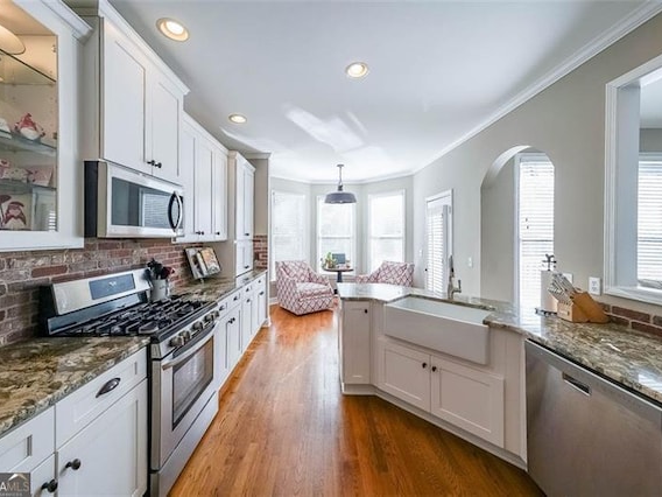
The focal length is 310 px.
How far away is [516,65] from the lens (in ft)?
7.45

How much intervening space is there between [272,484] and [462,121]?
3.65m

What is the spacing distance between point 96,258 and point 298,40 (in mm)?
1948

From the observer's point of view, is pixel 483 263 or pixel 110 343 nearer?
pixel 110 343

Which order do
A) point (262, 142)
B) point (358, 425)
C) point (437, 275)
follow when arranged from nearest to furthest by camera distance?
point (358, 425) < point (262, 142) < point (437, 275)

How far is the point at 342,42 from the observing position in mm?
1981

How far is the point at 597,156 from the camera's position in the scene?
2040mm

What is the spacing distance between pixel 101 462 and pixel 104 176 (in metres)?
1.32

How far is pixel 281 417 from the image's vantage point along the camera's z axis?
247 centimetres

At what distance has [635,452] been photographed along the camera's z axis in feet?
3.80

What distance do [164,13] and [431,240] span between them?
177 inches

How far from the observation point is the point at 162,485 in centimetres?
164

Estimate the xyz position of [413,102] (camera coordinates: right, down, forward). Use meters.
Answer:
(0.76, -1.36, 2.88)

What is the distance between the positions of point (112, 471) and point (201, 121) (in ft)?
10.7

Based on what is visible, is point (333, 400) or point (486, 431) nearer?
point (486, 431)

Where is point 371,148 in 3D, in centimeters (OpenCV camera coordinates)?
(58, -144, 448)

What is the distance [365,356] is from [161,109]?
8.22 feet

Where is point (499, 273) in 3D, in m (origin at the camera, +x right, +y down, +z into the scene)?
(1.96, 0.29, 3.62)

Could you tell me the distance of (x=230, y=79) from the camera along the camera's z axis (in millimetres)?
2490

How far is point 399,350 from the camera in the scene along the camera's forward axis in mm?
2529

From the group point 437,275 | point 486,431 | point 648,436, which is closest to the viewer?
point 648,436

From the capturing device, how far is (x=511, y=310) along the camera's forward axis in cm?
223

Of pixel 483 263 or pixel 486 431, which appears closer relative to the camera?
pixel 486 431
